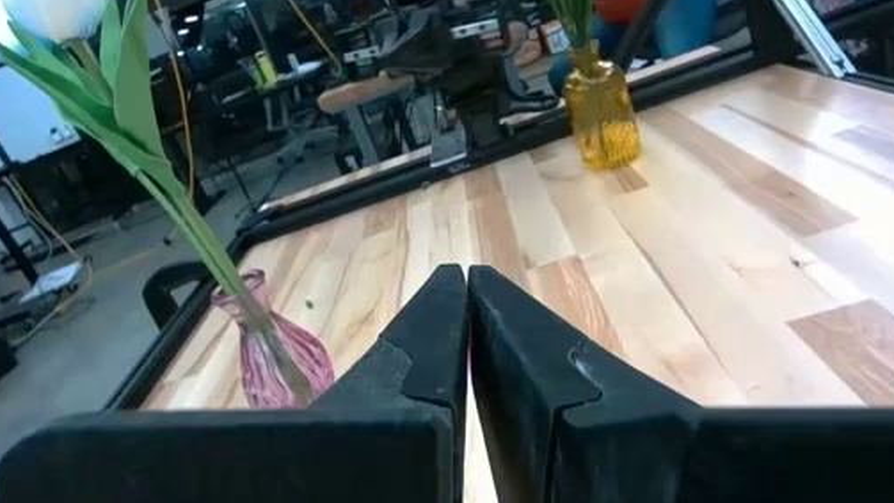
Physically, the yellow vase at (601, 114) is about 12.5 centimetres in length.
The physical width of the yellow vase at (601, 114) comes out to 6.1 centimetres.
